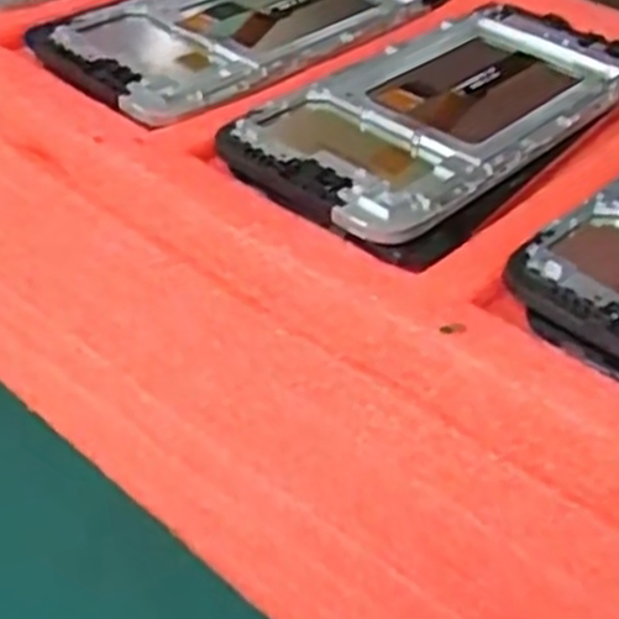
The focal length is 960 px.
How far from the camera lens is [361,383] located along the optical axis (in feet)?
0.81

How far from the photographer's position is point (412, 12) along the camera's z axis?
0.37m

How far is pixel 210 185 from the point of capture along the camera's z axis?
0.861 ft

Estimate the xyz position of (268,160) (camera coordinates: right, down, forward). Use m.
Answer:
(-0.012, -0.043, 0.276)

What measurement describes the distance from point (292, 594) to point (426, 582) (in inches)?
2.87

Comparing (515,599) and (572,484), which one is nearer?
(572,484)

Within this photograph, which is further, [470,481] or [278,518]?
[278,518]

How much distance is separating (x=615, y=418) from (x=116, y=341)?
7.83 inches

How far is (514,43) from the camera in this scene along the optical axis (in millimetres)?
344

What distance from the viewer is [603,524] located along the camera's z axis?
21.1 cm

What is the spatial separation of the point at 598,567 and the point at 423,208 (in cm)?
10.0

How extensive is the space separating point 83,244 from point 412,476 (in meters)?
0.14

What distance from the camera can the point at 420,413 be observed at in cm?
23.6

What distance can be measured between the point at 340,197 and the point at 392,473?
76 millimetres

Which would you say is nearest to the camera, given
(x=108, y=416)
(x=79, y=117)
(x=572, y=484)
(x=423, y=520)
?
(x=572, y=484)

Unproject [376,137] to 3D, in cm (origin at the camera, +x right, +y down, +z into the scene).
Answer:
(2.1, -5.4, 30.0)

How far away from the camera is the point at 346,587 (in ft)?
1.03

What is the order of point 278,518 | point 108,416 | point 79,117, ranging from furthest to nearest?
point 108,416, point 278,518, point 79,117

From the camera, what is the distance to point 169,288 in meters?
0.30

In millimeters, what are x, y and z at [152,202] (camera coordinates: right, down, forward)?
(-45, -31, 273)

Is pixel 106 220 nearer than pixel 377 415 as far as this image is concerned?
No

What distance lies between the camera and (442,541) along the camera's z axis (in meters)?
0.26

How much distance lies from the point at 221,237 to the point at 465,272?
0.07m
